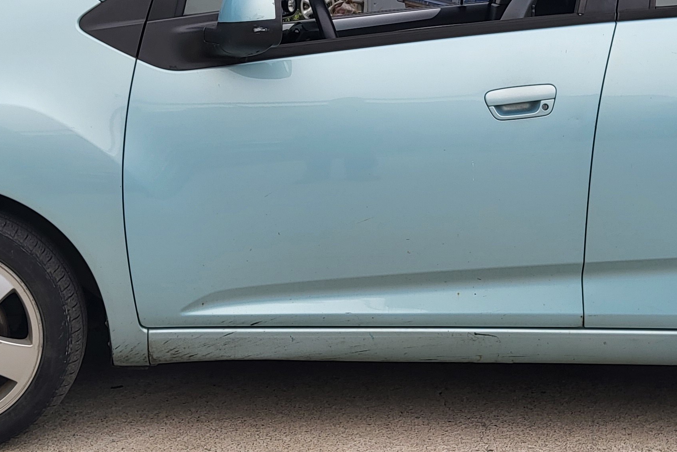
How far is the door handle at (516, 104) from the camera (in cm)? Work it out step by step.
Edge pixels: (485, 103), (555, 96)
Real span ~ 15.9 cm
Apparent span = sqrt((555 - 485)**2 + (103 - 96)**2) = 70 px
Focal length ~ 1220 px
Distance from the camera = focal length * real span / apparent span = 1220 * 15.9 / 70 = 277.1 cm
